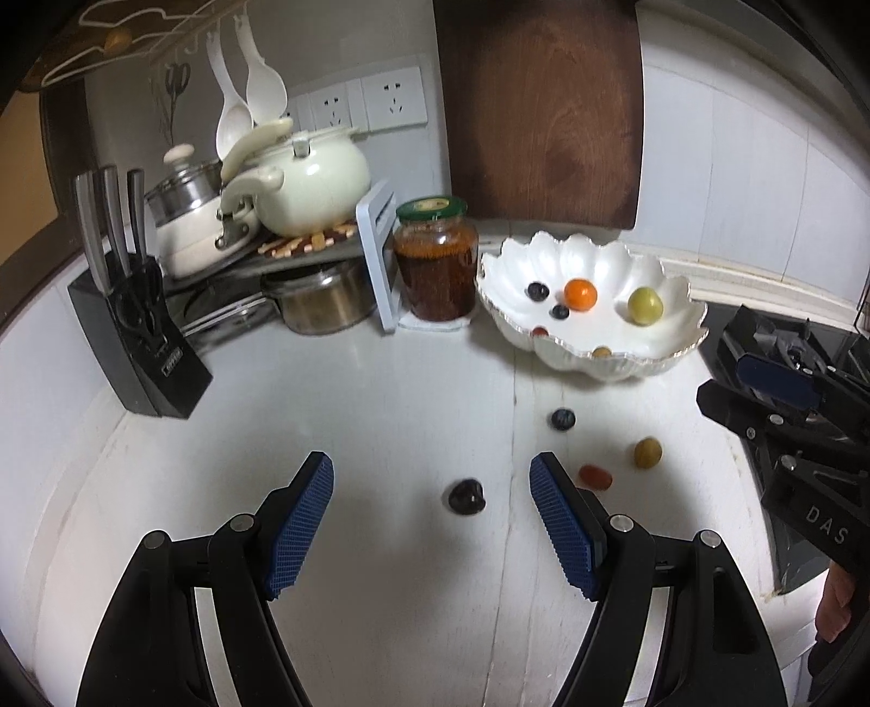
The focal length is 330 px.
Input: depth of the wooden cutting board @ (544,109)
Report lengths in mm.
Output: Approximately 308 millimetres.
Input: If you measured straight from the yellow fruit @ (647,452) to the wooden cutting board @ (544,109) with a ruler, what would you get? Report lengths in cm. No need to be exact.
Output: Approximately 41 centimetres.
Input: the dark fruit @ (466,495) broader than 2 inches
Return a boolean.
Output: False
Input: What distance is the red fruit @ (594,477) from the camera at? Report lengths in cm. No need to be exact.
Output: Approximately 23 centimetres.
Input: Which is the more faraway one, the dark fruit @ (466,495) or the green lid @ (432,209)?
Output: The green lid.
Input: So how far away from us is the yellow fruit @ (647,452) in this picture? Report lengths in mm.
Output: Approximately 229 millimetres.
